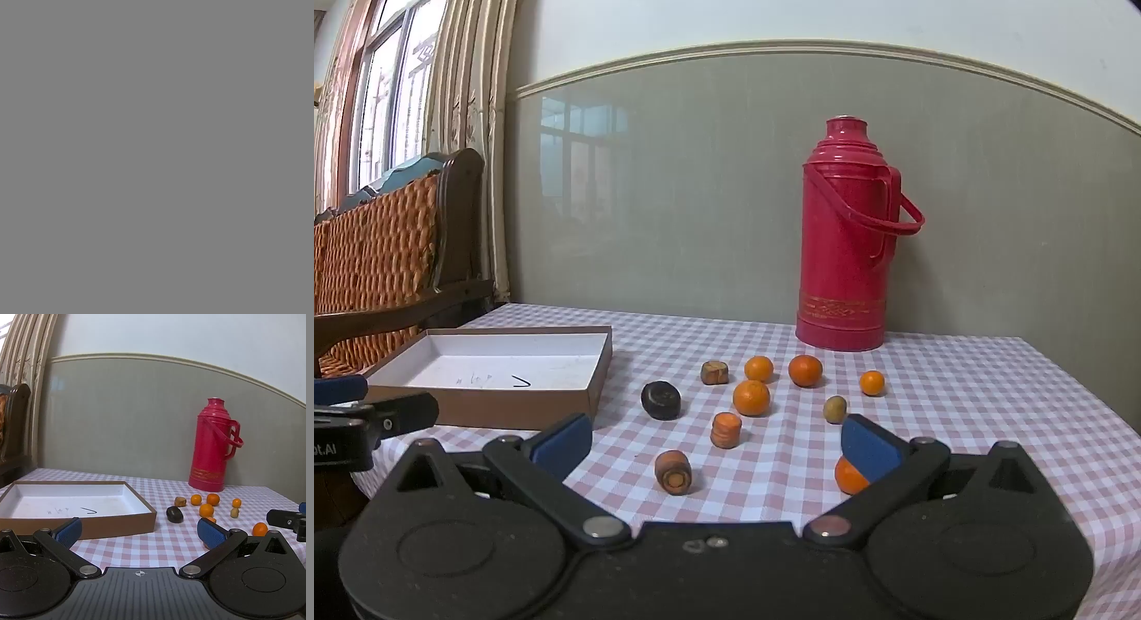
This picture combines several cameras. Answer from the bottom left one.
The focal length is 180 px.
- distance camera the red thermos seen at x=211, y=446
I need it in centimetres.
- I'd say 62.8 cm.
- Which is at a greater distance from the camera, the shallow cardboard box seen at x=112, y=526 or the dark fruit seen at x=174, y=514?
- The dark fruit.
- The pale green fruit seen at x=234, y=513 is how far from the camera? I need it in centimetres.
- Roughly 42.8 cm from the viewpoint.
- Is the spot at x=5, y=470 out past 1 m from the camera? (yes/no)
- No
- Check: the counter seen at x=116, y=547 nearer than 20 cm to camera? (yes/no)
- No
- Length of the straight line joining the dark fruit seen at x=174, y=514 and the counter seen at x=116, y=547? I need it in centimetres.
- Estimated: 15.8 cm.
